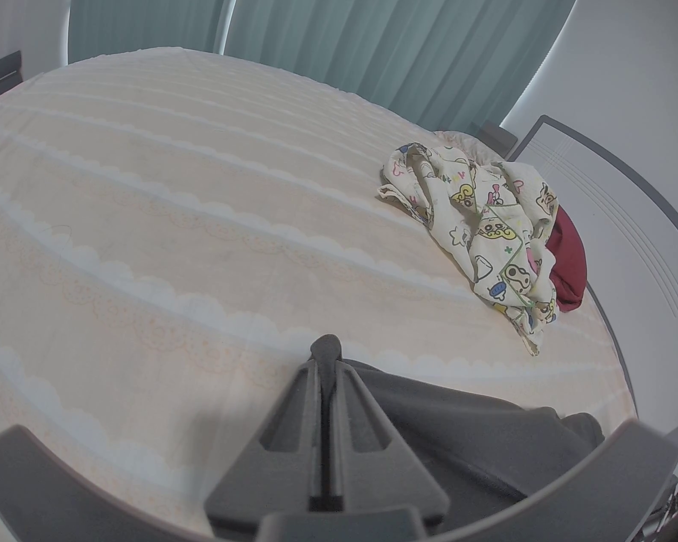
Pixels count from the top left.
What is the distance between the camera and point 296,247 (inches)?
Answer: The depth is 6 inches.
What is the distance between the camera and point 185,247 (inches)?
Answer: The depth is 5 inches.
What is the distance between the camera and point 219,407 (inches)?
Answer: The depth is 3 inches.
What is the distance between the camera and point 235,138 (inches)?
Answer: The depth is 8 inches.
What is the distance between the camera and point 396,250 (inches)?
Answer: The depth is 8 inches.
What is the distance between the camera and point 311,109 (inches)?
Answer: The depth is 16 inches.
